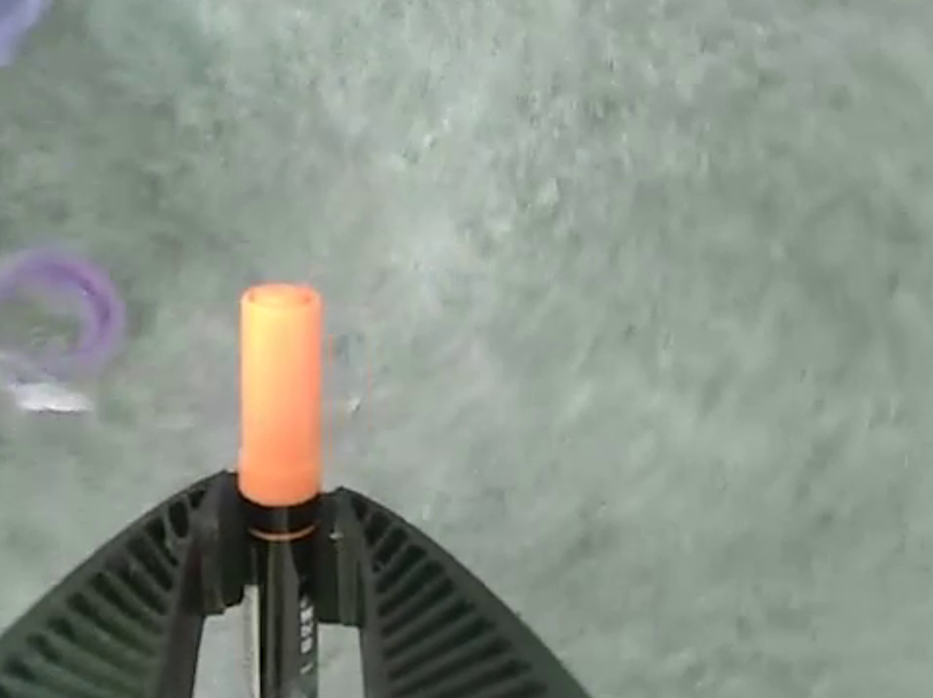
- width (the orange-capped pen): 1.2 cm.
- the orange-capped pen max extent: 3.2 cm.
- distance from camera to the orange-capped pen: 12.2 cm.
